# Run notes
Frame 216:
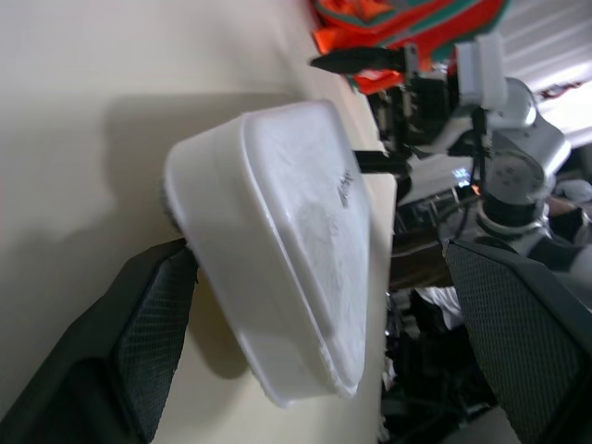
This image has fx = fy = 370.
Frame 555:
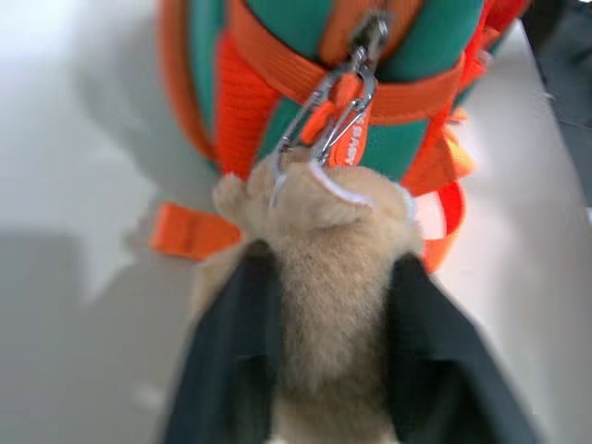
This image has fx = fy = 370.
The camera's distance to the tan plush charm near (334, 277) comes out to 7.2 cm.
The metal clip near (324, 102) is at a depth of 8.8 cm.
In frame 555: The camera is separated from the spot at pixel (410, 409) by 6.4 cm.
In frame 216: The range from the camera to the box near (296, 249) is 8.4 cm.
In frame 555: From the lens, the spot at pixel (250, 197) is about 9.0 cm away.
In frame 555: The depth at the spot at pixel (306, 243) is 7.6 cm.
